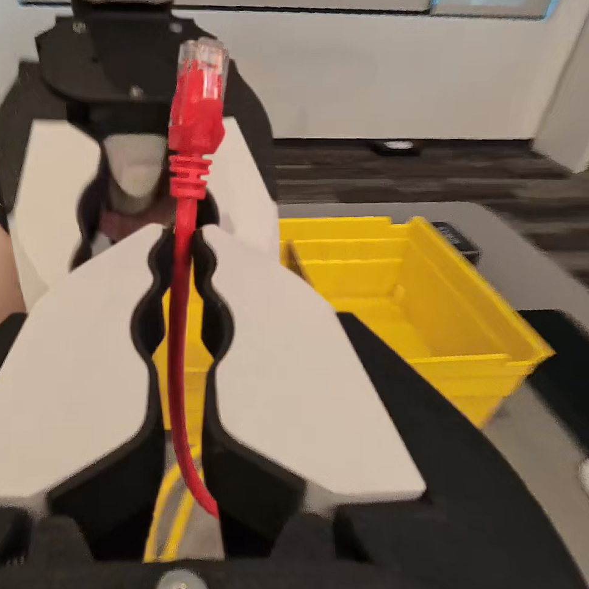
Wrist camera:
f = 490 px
<question>Is it the case that the surface at (x=418, y=246) lies farther from the camera than the surface at (x=536, y=224)?</question>
<answer>no</answer>
<question>distance camera the surface at (x=552, y=137)</question>
<answer>about 343.6 cm</answer>
<question>The surface at (x=121, y=49) is how far from the camera?</question>
<answer>about 18.0 cm</answer>
<question>How far is the surface at (x=588, y=263) from where the picture was taken?</question>
<answer>about 234.1 cm</answer>
